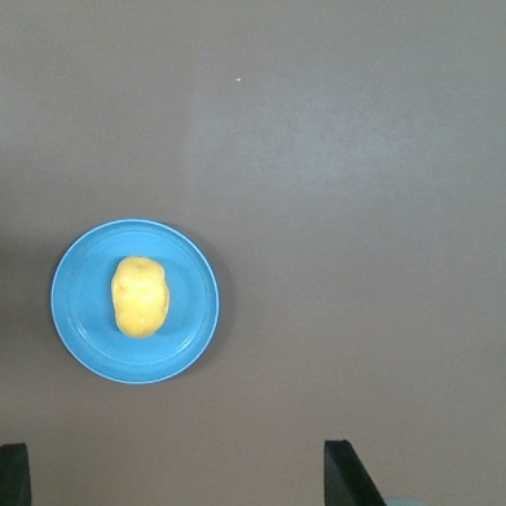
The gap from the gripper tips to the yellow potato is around 39.5 centimeters.
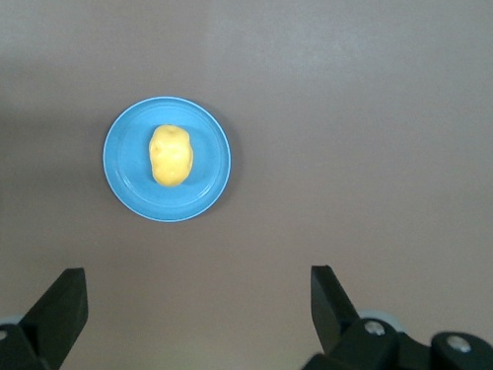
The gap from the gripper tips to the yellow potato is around 39.7 centimeters.
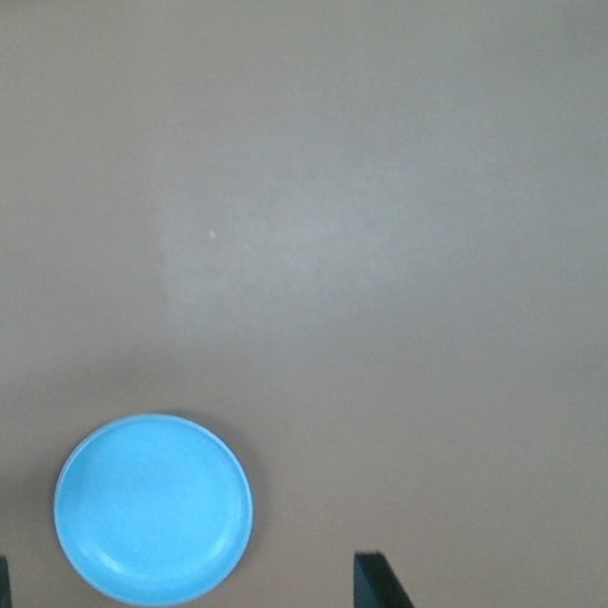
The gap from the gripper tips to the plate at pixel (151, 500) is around 45.0 centimeters.
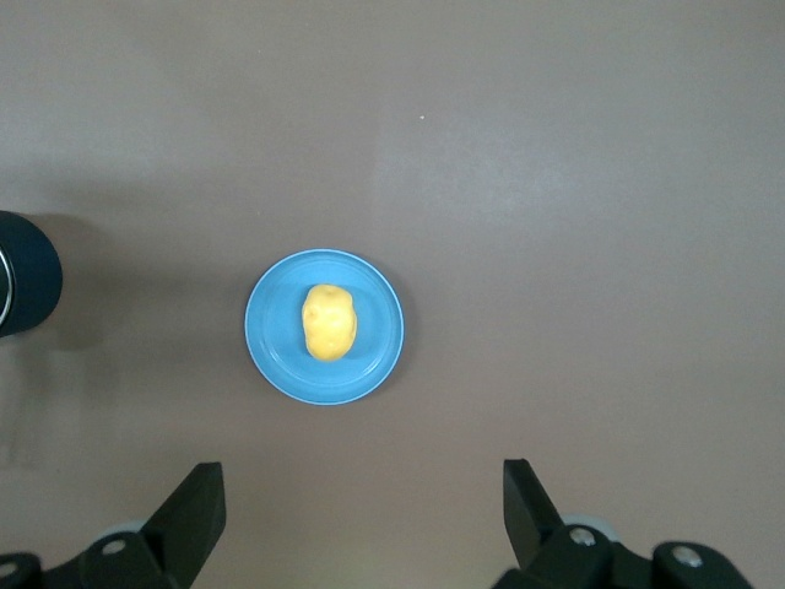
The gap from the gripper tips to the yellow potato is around 39.6 centimeters.
